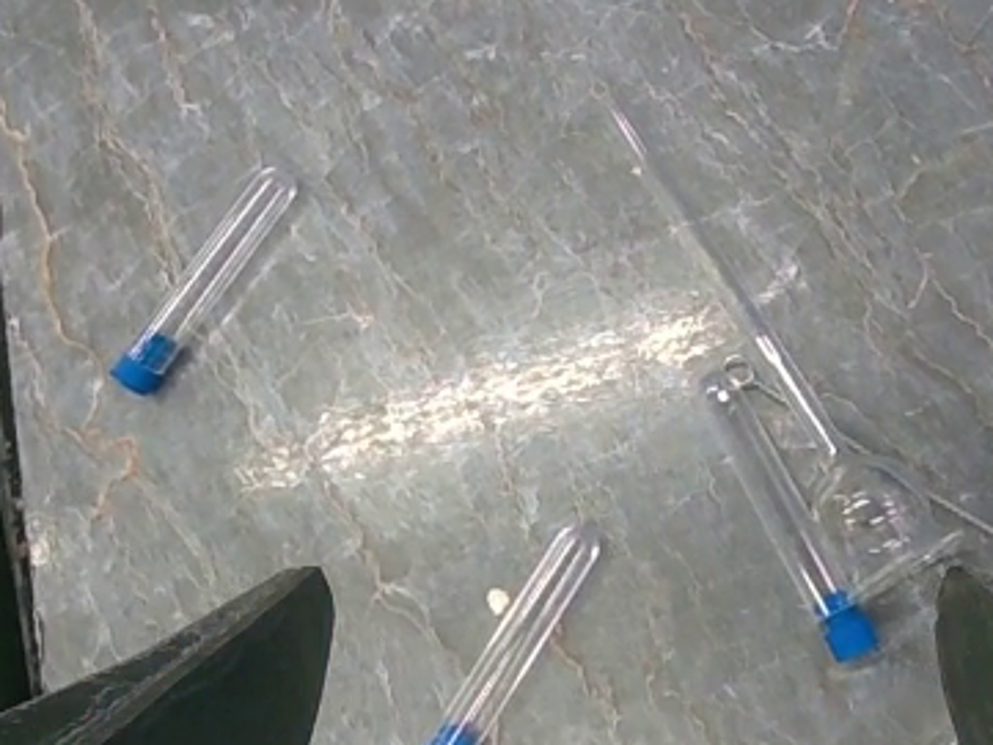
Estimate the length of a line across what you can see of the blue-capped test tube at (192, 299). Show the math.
Actual size ~ 8.5 cm
Endpoints: (127, 389), (285, 174)
Size in pixels = sqrt((285 - 127)**2 + (389 - 174)**2) = 267 px
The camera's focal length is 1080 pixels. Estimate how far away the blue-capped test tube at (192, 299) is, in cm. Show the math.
Depth = focal length * actual size / size in pixels = 1080 * 8.5 / 267 = 34.4 cm
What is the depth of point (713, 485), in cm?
30.9
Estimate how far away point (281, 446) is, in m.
0.333
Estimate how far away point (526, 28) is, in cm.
34.4
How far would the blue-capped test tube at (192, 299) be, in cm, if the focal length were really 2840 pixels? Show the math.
Depth = focal length * actual size / size in pixels = 2840 * 8.5 / 267 = 90.4 cm
